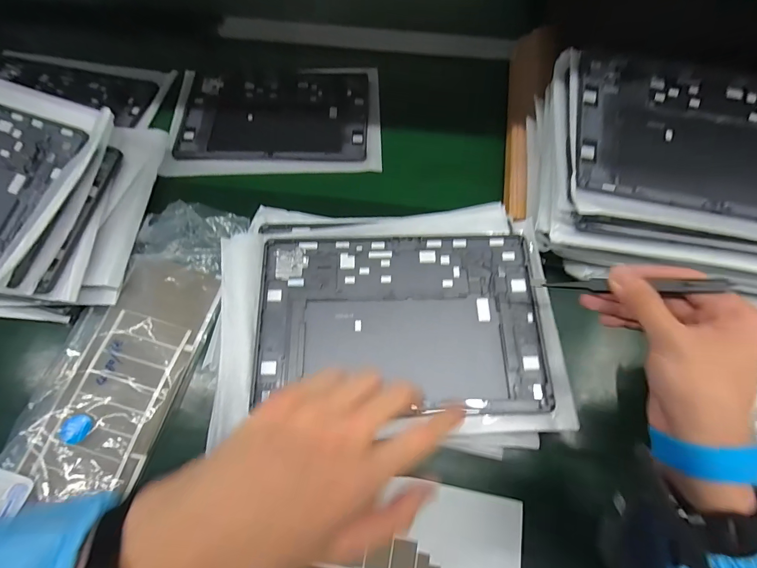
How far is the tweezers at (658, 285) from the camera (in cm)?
26.7
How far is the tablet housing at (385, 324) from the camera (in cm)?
34.1
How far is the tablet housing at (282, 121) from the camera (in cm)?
51.6
